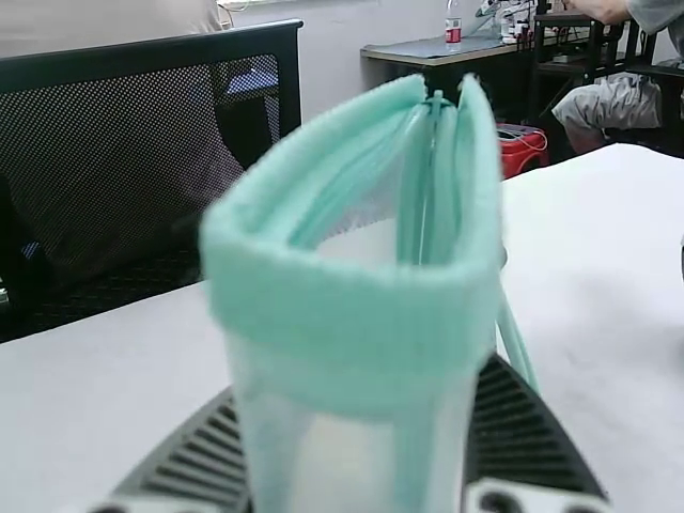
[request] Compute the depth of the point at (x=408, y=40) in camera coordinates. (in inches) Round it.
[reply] ~96in
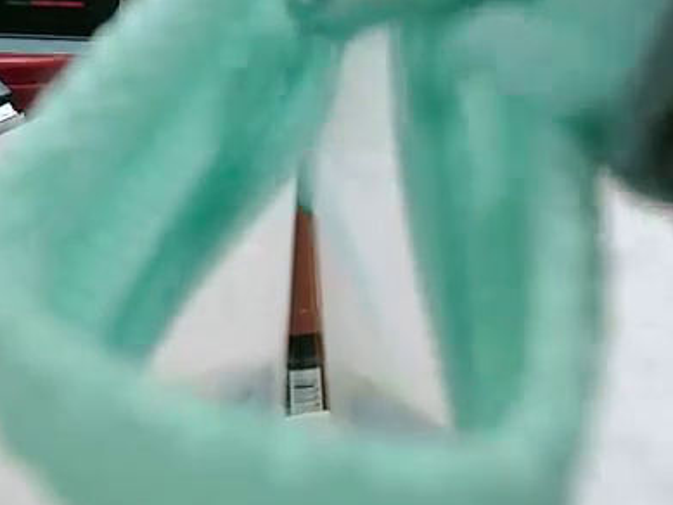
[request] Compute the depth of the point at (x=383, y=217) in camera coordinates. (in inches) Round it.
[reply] ~14in
